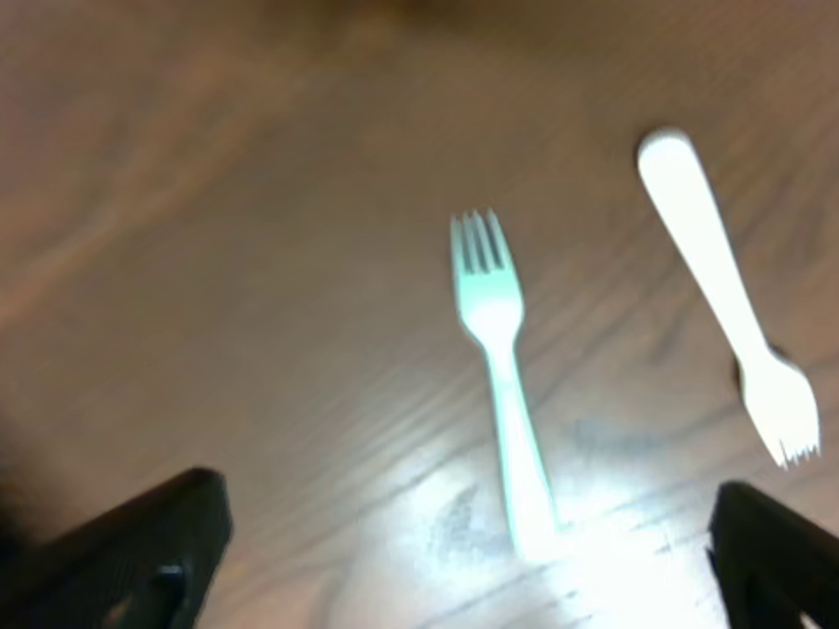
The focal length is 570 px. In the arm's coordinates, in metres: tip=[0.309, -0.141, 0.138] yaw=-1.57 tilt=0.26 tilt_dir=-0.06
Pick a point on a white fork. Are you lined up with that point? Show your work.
White fork: at (488, 289)
Spot straight below the gripper: (461, 332)
Offset right in the image ≈ 0.012 m
Offset up in the image ≈ 0.019 m
Image right, in the arm's axes = (cos(yaw), sin(yaw)) = (cos(-1.57), sin(-1.57)) = (0.001, -1.000)
Image up, in the arm's axes = (-sin(yaw), cos(yaw)) = (1.000, 0.001)
Move = offset right * image right + offset up * image up = 0.012 * (0.001, -1.000) + 0.019 * (1.000, 0.001) = (0.019, -0.012) m
New position = tip + move = (0.309, -0.141) + (0.019, -0.012) = (0.328, -0.153) m
Length of the move = sqrt(0.019^2 + (-0.012)^2) = 0.022 m
Lined up (within 0.02 m)? 0.022 >= 0.02, so no
